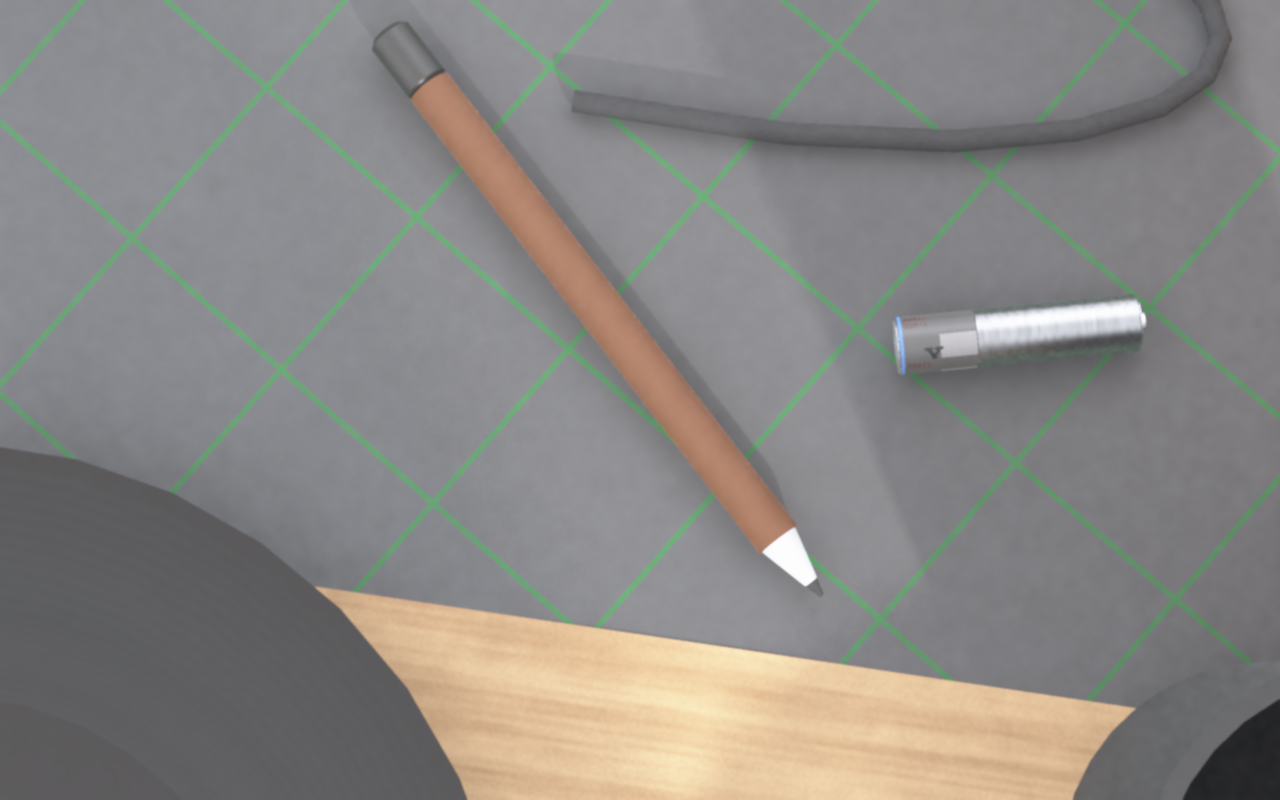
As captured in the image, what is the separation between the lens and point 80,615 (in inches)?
19.34

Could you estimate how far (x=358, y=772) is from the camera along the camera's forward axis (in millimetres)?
483

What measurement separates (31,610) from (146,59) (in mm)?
106

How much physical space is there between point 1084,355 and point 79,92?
0.634 feet

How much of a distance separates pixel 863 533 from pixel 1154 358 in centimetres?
6.2

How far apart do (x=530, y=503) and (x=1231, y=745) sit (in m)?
0.13

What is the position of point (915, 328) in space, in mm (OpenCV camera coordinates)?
(50, -13, 492)

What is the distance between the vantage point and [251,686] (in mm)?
487

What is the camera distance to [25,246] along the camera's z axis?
511 mm

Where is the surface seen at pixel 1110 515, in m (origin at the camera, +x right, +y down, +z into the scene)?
(0.086, 0.021, 0.497)

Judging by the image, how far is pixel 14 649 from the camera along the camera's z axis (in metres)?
0.49

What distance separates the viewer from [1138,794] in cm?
41.6

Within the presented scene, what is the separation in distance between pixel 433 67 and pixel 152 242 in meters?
0.06

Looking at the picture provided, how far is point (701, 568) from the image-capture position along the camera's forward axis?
0.50 meters

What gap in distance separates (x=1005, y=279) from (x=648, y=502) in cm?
7.7

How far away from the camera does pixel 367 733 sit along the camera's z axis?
483 mm

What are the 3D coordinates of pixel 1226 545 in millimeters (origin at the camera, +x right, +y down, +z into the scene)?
(106, 26, 495)

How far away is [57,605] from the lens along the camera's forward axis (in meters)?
0.49
